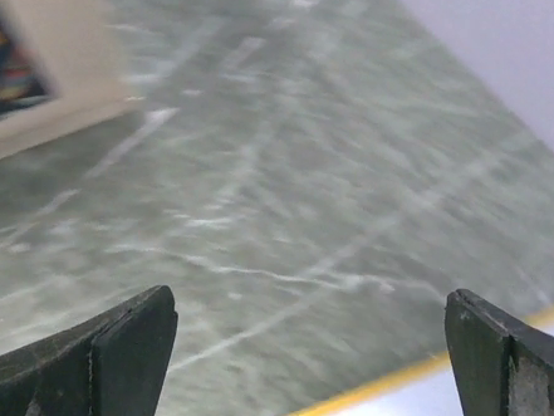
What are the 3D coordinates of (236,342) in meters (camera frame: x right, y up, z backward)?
(-0.034, -0.115, -0.422)

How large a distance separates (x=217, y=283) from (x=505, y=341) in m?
0.353

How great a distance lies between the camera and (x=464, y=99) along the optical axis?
0.527 meters

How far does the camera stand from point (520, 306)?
1.541 ft

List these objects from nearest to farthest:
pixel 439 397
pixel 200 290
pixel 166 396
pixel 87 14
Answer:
pixel 439 397 → pixel 87 14 → pixel 166 396 → pixel 200 290

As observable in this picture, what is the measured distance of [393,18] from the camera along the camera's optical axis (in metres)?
0.542

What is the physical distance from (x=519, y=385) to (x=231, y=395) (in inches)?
13.84

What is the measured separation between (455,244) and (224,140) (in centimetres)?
24.7

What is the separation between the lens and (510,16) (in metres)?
0.460

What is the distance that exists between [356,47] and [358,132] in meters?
0.098

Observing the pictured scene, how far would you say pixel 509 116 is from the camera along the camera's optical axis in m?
0.531

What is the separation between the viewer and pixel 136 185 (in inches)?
17.64

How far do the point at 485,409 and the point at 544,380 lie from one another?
33 millimetres

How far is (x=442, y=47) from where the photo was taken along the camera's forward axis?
542mm

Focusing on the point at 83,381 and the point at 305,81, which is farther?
the point at 305,81

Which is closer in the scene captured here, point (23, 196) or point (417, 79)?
point (23, 196)

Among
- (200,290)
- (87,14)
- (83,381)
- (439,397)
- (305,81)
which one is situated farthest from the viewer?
(305,81)

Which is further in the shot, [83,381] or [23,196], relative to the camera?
[23,196]

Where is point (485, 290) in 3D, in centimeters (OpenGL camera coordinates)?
(20.7, -8.2, -46.9)

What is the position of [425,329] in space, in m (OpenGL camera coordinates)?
(0.140, -0.115, -0.449)

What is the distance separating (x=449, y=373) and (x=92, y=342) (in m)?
0.264

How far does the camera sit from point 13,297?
40.8cm

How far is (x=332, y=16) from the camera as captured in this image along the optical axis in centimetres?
53.0
